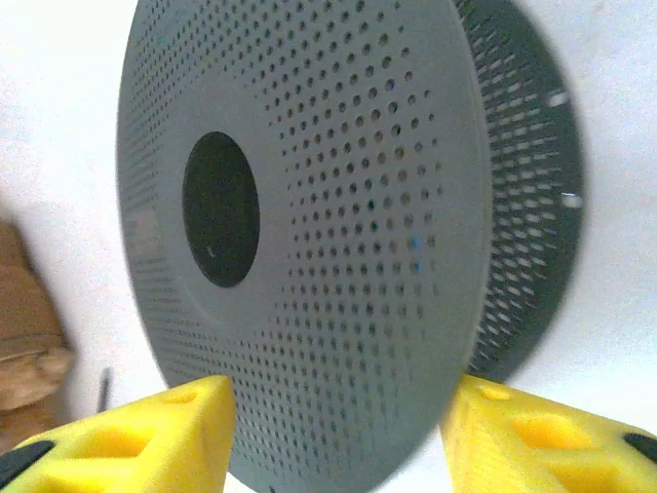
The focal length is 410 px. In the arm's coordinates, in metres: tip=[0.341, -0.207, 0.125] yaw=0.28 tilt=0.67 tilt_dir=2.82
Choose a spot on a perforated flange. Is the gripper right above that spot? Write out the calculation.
Perforated flange: at (347, 102)
Spot straight below the gripper: (362, 377)
Offset right in the image ≈ 0.000 m
Offset up in the image ≈ 0.068 m
Image right, in the arm's axes = (cos(yaw), sin(yaw)) = (cos(0.28), sin(0.28)) = (0.961, 0.276)
Image up, in the arm's axes = (-sin(yaw), cos(yaw)) = (-0.276, 0.961)
Move = offset right · image right + offset up · image up = 0.000 · (0.961, 0.276) + 0.068 · (-0.276, 0.961) = (-0.019, 0.065) m
New position = tip + move = (0.341, -0.207) + (-0.019, 0.065) = (0.322, -0.142) m
Length of the move = √((-0.019)² + 0.065²) = 0.068 m
Lined up (within 0.02 m)? 0.068 ≥ 0.02, so no
